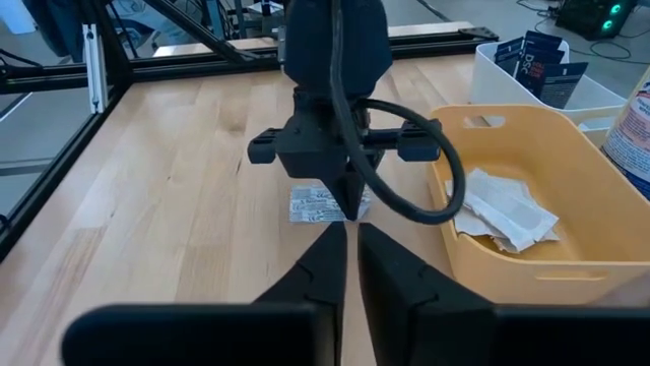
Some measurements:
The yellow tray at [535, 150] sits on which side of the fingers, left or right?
right
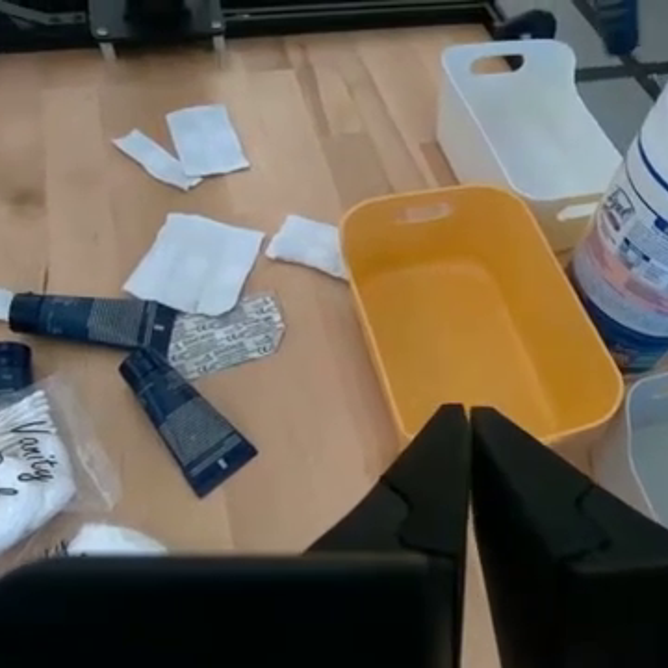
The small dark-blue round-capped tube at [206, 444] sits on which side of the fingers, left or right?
left
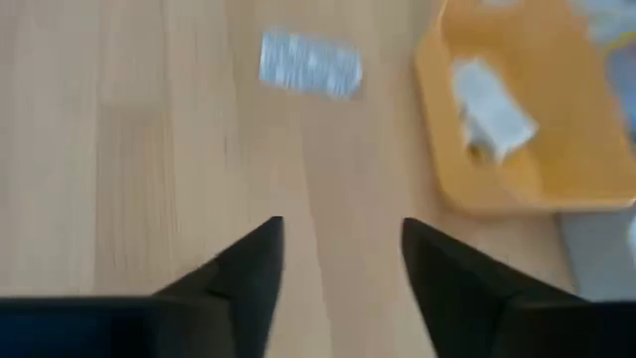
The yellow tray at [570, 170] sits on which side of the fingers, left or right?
right
